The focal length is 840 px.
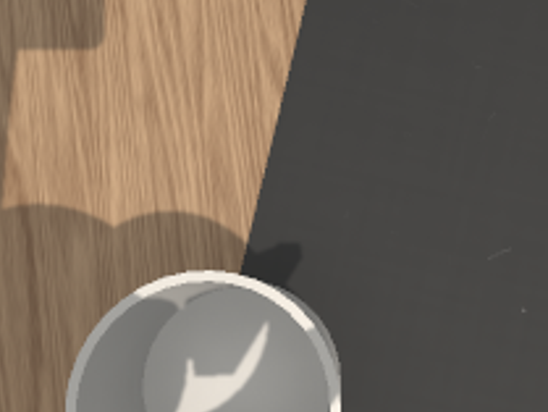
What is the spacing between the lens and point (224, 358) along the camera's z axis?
1.066ft

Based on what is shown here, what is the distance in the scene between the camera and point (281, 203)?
334 mm

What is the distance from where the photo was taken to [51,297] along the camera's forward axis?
338mm

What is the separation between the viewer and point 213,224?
1.102ft
